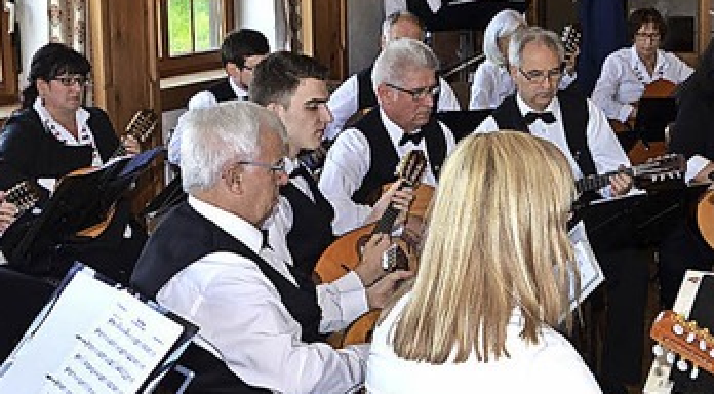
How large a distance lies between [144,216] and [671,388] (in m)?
3.09

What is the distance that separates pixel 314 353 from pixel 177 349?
57cm

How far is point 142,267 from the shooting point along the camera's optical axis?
3.13 m

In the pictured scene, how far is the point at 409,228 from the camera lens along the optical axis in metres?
4.58

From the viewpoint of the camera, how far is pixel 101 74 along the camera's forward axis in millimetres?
6408

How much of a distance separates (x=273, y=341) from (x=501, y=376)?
0.67m

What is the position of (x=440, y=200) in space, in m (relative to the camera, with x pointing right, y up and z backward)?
(0.15, -0.01, -2.58)

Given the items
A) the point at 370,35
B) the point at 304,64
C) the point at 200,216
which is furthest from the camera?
the point at 370,35

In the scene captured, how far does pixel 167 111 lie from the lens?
700 cm

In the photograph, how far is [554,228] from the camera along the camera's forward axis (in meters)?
2.55

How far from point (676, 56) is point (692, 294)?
5.63 m

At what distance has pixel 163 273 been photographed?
3.05m

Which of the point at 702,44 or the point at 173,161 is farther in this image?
the point at 702,44

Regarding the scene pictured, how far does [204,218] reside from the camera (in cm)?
312

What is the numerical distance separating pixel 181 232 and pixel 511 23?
4.37m

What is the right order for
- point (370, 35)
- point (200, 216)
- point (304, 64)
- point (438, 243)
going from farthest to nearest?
point (370, 35), point (304, 64), point (200, 216), point (438, 243)

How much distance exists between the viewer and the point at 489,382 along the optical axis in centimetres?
243

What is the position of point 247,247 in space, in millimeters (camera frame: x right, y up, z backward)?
(-241, -111, -3099)

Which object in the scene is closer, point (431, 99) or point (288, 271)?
point (288, 271)

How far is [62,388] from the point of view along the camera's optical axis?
2601 mm

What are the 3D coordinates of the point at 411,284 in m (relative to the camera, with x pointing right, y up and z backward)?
(0.11, -0.17, -2.72)

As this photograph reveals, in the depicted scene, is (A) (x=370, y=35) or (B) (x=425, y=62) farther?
(A) (x=370, y=35)

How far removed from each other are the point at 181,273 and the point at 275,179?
36cm
